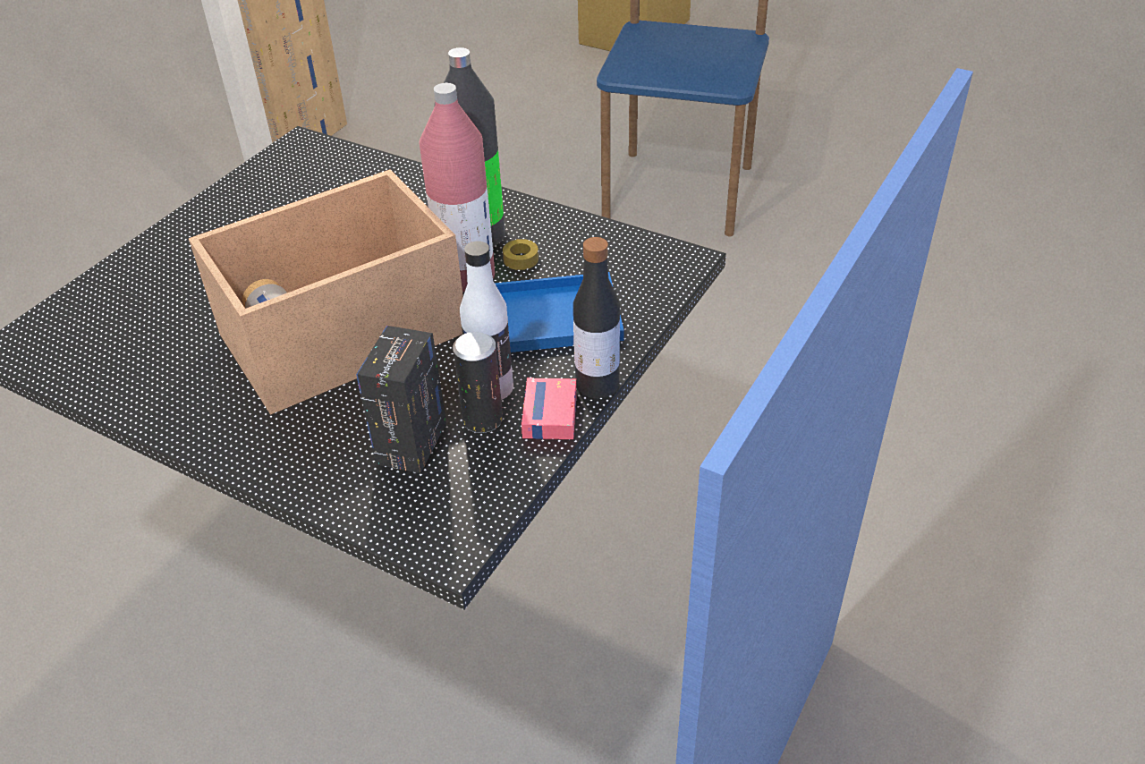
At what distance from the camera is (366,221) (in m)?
1.568

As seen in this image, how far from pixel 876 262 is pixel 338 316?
0.681 meters

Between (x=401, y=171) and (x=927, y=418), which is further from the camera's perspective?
(x=927, y=418)

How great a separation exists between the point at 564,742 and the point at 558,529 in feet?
1.689

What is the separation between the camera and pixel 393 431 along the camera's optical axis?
130.1 cm

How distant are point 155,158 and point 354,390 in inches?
100.20

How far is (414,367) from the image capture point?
126.0 cm

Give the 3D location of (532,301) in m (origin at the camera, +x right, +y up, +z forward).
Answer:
(-0.059, 0.120, 1.586)

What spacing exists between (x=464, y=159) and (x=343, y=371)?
13.16 inches

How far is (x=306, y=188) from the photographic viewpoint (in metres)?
1.835

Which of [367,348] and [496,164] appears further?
[496,164]

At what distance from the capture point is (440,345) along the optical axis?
59.92 inches

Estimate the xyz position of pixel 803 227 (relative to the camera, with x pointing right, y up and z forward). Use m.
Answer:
(0.698, 0.466, 3.222)

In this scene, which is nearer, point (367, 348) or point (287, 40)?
point (367, 348)

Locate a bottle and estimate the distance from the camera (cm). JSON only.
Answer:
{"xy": [596, 325], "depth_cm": 134.7}

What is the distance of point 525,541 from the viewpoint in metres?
2.369

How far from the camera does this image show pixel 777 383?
0.913 metres

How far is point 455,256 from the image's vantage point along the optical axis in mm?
1448
